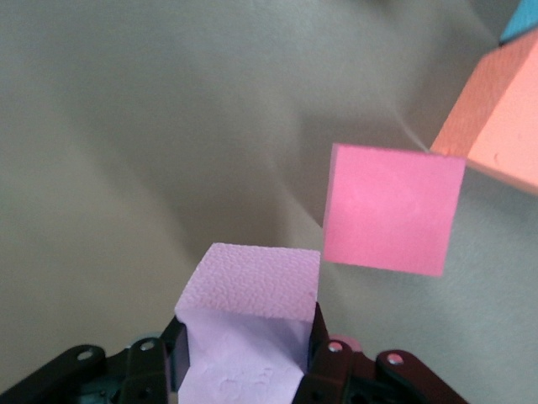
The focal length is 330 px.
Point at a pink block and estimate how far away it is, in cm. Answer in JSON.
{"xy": [392, 198], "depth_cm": 15.7}
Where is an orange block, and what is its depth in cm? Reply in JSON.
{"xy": [490, 128], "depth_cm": 14.5}
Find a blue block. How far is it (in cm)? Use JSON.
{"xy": [524, 20], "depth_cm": 16.9}
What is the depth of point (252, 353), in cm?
13.1
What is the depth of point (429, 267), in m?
0.161
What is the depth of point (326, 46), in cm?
20.2
